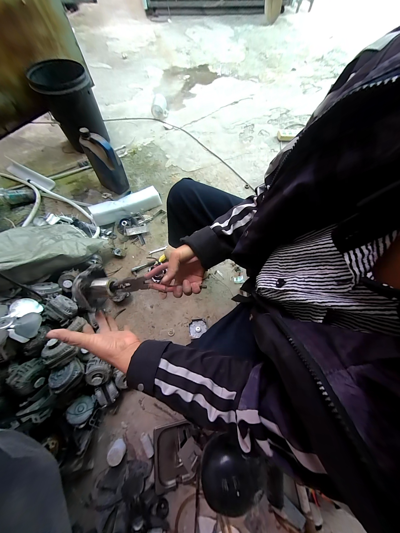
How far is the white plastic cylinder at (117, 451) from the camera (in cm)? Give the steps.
Edges: (123, 439), (109, 466)
Actual size parallel to the image plane ≈ 10.6 cm
Apparent size = √((123 − 109)² + (466 − 439)²) = 30 px
Focal length ≈ 170 px
Depth = focal length × actual size ÷ apparent size = 170 × 10.6 ÷ 30 = 60.1 cm
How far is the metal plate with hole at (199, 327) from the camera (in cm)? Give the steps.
Edges: (198, 318), (198, 338)
Actual size parallel to the image plane ≈ 8.9 cm
Apparent size = 338 − 318 = 20 px
Depth = focal length × actual size ÷ apparent size = 170 × 8.9 ÷ 20 = 75.7 cm
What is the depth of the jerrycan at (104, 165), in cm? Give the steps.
Edges: (85, 127), (121, 195)
Actual size parallel to the image plane ≈ 42.3 cm
Apparent size = √((121 − 85)² + (195 − 127)²) = 77 px
Depth = focal length × actual size ÷ apparent size = 170 × 42.3 ÷ 77 = 93.4 cm
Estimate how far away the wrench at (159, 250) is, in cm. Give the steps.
Edges: (148, 253), (167, 248)
Actual size parallel to the image plane ≈ 10.1 cm
Apparent size = √((167 − 148)² + (253 − 248)²) = 20 px
Depth = focal length × actual size ÷ apparent size = 170 × 10.1 ÷ 20 = 85.8 cm
